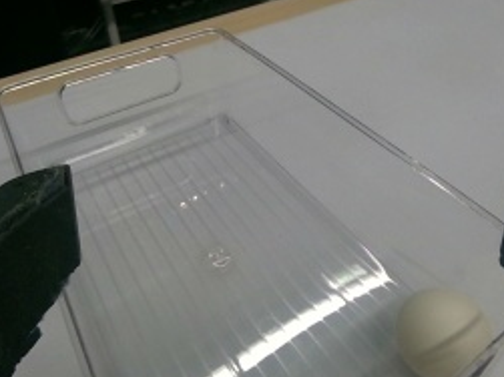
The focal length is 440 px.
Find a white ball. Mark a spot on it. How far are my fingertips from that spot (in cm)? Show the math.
Where the fingertips would meet: pixel (290, 177), depth ~ 11.2 cm
White ball: pixel (444, 335), depth ~ 17.6 cm
Forward = object depth - fingertip depth = 17.6 - 11.2 = 6.4 cm
Right of the fingertips ~ 6.9 cm
Down from the fingertips ~ 6.9 cm
Straight-line distance = sqrt(forward**2 + right**2 + down**2) = sqrt(6.4**2 + 6.9**2 + 6.9**2) = 11.7 cm
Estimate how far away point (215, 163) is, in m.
0.321
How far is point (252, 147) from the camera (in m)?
0.334
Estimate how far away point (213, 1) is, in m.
2.302
